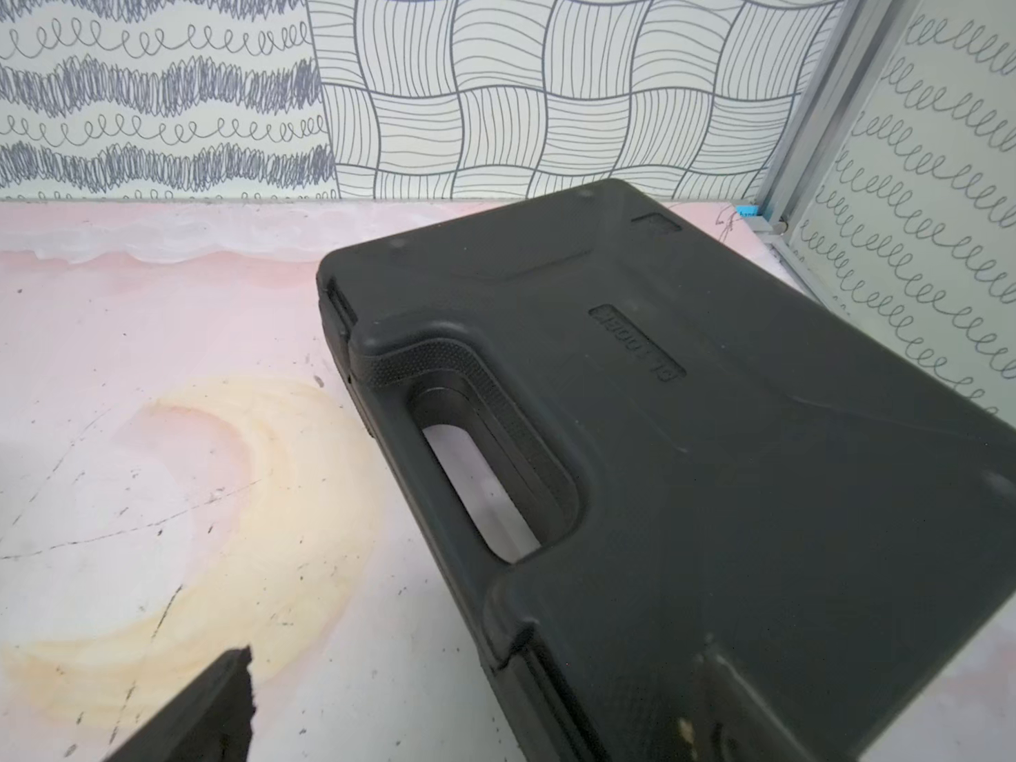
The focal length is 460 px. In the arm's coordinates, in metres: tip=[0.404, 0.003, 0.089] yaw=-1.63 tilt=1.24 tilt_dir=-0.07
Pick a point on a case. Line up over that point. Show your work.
Case: at (706, 429)
Spot straight below the gripper: (458, 753)
Error right in the picture ≈ 0.079 m
Error up in the picture ≈ 0.072 m
Picture right, in the arm's axes = (cos(yaw), sin(yaw)) = (cos(-1.63), sin(-1.63)) = (-0.059, -0.998)
Picture up, in the arm's axes = (-sin(yaw), cos(yaw)) = (0.998, -0.059)
Move = error right · picture right + error up · picture up = 0.079 · (-0.059, -0.998) + 0.072 · (0.998, -0.059) = (0.067, -0.083) m
Target = tip + move = (0.404, 0.003) + (0.067, -0.083) = (0.471, -0.080) m
Length of the move = √(0.067² + (-0.083)²) = 0.107 m
Lined up before moving (within 0.02 m)? 0.107 ≥ 0.02, so no
